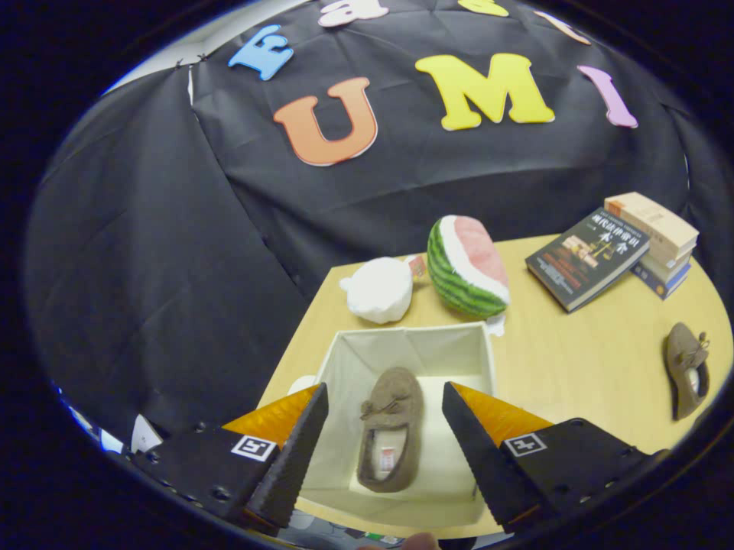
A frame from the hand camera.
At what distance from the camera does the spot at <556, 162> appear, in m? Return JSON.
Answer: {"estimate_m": 0.481}
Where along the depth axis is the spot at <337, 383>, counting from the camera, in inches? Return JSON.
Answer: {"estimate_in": 11.4}
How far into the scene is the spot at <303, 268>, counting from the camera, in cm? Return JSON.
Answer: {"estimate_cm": 97.7}
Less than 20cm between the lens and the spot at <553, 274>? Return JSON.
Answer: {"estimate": false}
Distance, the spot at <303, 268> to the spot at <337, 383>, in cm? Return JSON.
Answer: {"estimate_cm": 74.6}
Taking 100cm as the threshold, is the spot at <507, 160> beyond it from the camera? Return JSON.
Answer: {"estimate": false}
